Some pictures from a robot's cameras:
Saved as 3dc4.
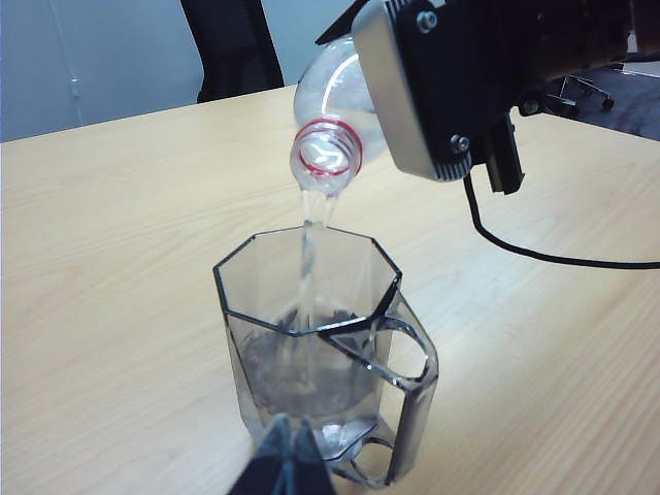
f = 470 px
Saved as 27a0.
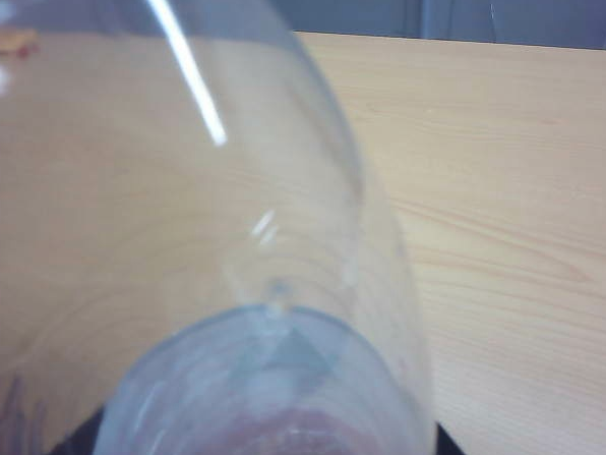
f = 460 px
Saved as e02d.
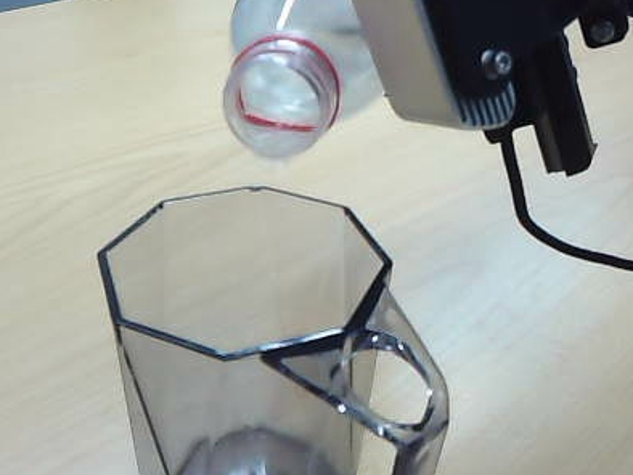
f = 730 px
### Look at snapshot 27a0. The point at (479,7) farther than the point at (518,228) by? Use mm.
About 1293 millimeters further away.

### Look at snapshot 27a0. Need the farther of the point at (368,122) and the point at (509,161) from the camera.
Farther: the point at (368,122)

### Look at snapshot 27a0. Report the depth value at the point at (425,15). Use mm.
About 1696 millimeters from the camera.

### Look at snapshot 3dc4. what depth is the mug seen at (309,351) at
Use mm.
Estimated at 177 millimeters.

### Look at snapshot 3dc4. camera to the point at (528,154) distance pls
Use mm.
About 595 millimeters from the camera.

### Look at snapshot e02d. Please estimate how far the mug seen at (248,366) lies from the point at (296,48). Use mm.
Roughly 89 millimeters in a straight line.

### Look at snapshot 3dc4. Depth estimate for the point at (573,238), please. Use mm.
Roughly 421 millimeters.

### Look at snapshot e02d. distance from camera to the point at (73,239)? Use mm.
It's roughly 390 millimeters from the lens.

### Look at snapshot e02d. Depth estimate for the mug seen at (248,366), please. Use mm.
Roughly 173 millimeters.

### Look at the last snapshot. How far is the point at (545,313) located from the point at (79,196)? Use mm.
About 267 millimeters.

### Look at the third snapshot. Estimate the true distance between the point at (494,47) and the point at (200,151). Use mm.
The distance is about 320 millimeters.

